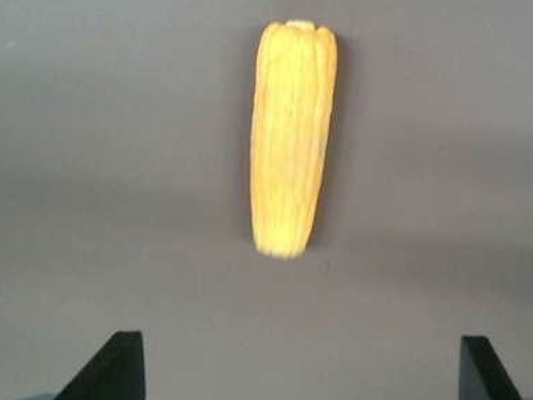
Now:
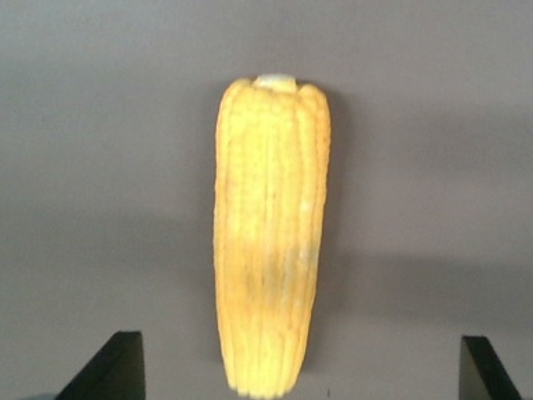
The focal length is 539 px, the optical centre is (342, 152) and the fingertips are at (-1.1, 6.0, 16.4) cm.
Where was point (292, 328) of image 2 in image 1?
[305, 203]
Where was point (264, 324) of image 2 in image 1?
[286, 195]
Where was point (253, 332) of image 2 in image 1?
[278, 201]
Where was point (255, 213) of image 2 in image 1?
[283, 114]
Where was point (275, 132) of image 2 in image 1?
[300, 56]
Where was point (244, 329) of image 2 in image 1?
[272, 199]
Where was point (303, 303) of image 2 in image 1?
[313, 186]
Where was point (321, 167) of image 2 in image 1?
[330, 84]
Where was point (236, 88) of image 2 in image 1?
[274, 25]
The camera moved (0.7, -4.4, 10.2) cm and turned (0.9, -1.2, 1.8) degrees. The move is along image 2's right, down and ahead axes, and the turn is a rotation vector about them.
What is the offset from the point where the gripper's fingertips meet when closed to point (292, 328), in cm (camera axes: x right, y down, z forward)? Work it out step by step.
Same point in image 1: (305, 203)
Lens distortion: small
Without the rotation = (305, 203) rotated by (-0.9, 1.2, -1.8) degrees = (318, 212)
Disparity in y = 212 − 328 = -116 px
Pixels from centre = 212 − 152 = 60 px
Depth = (focal length × move down − pixels from centre × move ahead) / disparity = (539 × (-4.4) − 60 × 10.2) / (-116) = (-2371.6 − 612) / (-116) = -2983.6 / (-116) = 25.7 cm
Right of the camera = (x − centre x) × depth / focal length = (292 − 342) × 25.7 / 539 = -2.4 cm
Down from the camera = (y − centre y) × depth / focal length = (328 − 152) × 25.7 / 539 = 8.4 cm
Offset = (right, down, depth) − fingertips = (-2.4, 8.4, 25.7) − (-1.1, 6.0, 16.4) = (-1.3, 2.4, 9.3) cm
Between the fingers? no
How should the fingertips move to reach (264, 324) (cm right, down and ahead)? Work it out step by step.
Same point in image 1: (286, 195)
Lens distortion: small
Without the rotation = (286, 195) rotated by (-0.9, 1.2, -1.8) degrees = (299, 205)
Disparity in y = 205 − 324 = -119 px
Pixels from centre = 205 − 152 = 53 px
Depth = (focal length × move down − pixels from centre × move ahead) / disparity = (539 × (-4.4) − 53 × 10.2) / (-119) = (-2371.6 − 540.6) / (-119) = -2912.2 / (-119) = 24.5 cm
Right of the camera = (x − centre x) × depth / focal length = (264 − 342) × 24.5 / 539 = -3.5 cm
Down from the camera = (y − centre y) × depth / focal length = (324 − 152) × 24.5 / 539 = 7.8 cm
Offset = (right, down, depth) − fingertips = (-3.5, 7.8, 24.5) − (-1.1, 6.0, 16.4) = (-2.4, 1.8, 8.1) cm
Between the fingers? no
